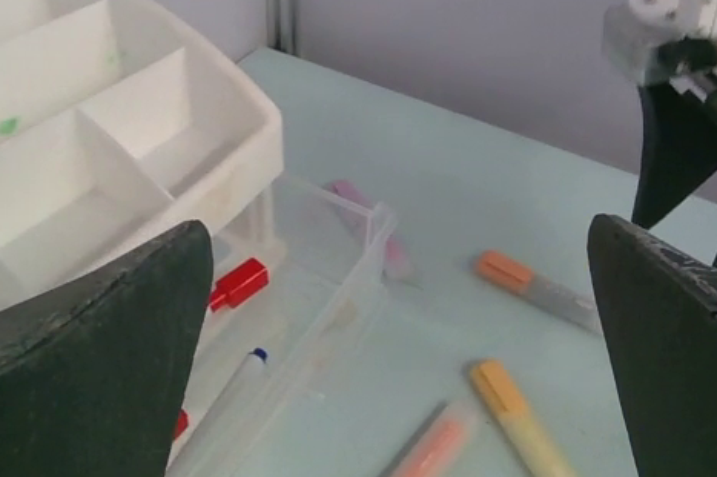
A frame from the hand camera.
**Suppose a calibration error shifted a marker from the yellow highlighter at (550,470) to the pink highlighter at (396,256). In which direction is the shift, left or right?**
left

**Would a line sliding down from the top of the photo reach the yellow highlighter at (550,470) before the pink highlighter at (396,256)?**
no

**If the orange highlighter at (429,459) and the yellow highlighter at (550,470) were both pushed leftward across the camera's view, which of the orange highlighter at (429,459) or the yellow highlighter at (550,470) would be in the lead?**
the orange highlighter

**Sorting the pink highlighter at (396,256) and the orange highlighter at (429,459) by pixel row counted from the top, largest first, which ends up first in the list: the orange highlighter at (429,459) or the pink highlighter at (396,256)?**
the orange highlighter

